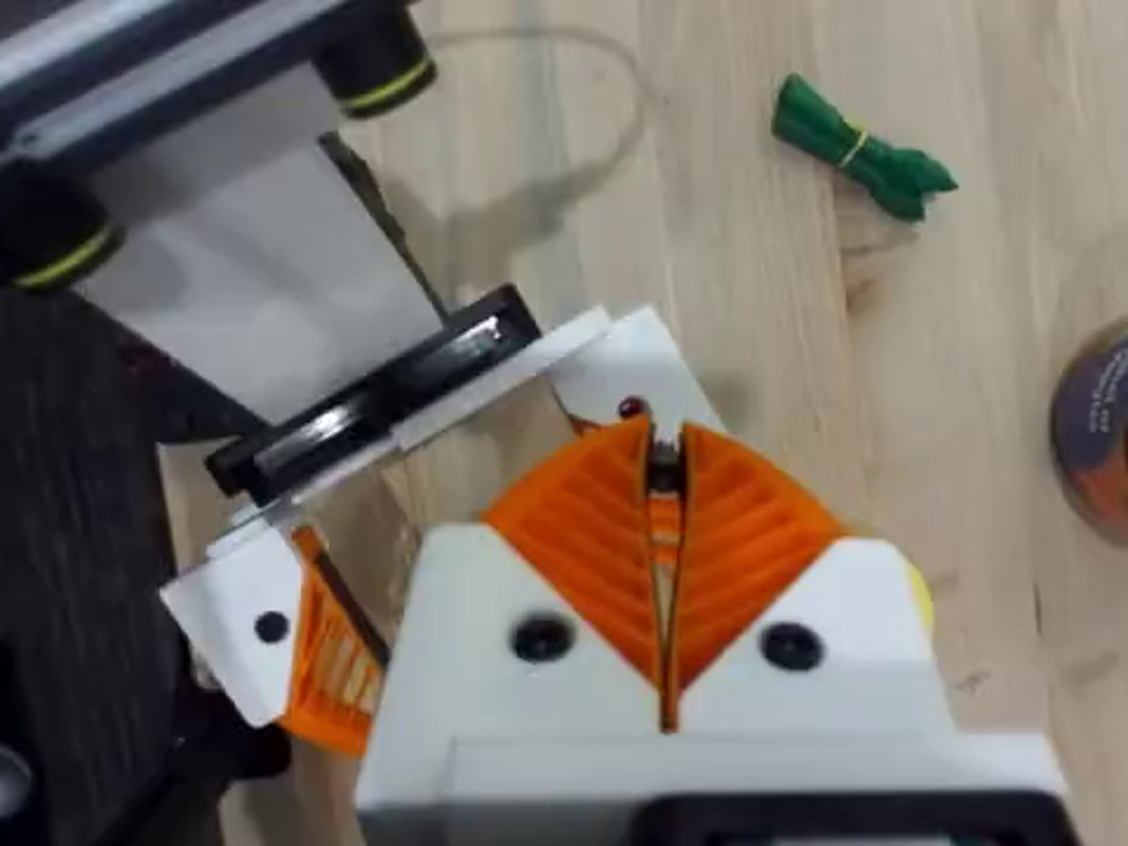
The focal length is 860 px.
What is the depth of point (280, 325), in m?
0.208
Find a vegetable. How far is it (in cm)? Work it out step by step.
Location: (863, 146)
Edge pixels: (775, 104), (930, 198)
Span in pixels = √((930 - 775)² + (198 - 104)²) = 181 px
Real span ≈ 9.4 cm
Depth = focal length × real span / span in pixels = 860 × 9.4 / 181 = 44.7 cm
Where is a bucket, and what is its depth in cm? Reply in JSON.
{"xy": [1122, 419], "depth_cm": 40.8}
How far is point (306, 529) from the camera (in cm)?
27.5
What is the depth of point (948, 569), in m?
0.478
